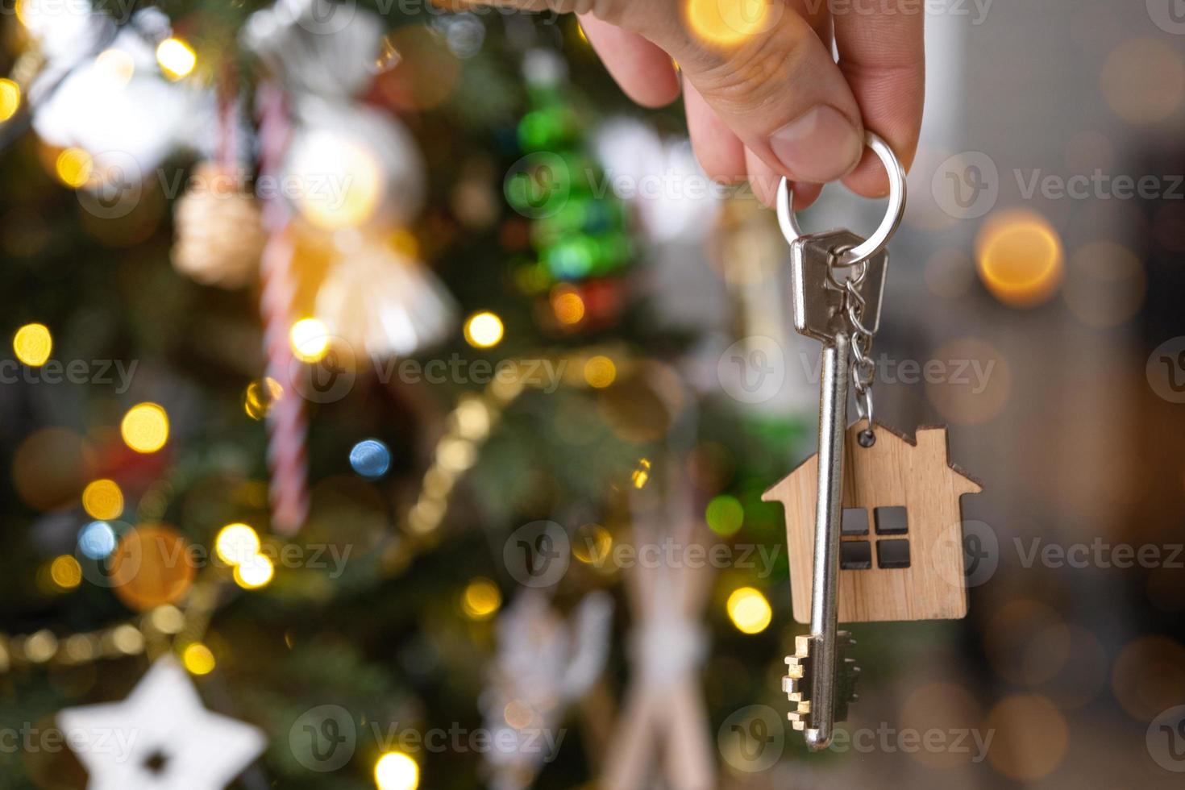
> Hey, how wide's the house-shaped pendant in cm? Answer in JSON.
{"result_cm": 3.7}
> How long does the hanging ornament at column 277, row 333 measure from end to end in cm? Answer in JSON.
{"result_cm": 15.1}
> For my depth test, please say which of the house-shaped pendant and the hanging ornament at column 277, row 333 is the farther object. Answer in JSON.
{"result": "hanging ornament"}
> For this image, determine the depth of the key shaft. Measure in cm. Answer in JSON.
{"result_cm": 25.7}
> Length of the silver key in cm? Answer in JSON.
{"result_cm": 9.9}
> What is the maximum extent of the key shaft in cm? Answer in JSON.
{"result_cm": 7.8}
